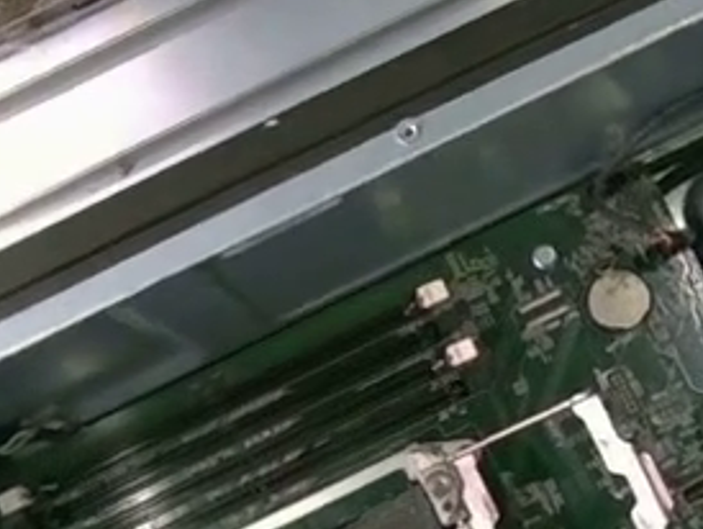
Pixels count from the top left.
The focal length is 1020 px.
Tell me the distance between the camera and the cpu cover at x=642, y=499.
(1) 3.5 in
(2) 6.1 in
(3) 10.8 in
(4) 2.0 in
3
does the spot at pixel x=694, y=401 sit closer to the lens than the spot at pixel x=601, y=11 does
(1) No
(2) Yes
1
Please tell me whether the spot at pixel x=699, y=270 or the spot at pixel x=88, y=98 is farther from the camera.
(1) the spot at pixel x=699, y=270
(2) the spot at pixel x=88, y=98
2
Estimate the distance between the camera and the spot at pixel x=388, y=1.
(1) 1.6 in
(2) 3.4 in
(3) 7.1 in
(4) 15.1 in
4
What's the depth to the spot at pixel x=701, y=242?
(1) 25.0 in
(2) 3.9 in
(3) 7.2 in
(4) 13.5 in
4
